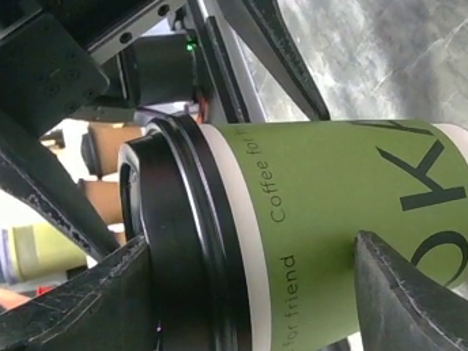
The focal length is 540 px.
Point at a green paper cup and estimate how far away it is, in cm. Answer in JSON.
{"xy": [249, 212], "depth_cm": 13.8}
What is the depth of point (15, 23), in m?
0.19
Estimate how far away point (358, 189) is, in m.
0.16
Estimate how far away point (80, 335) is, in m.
0.08
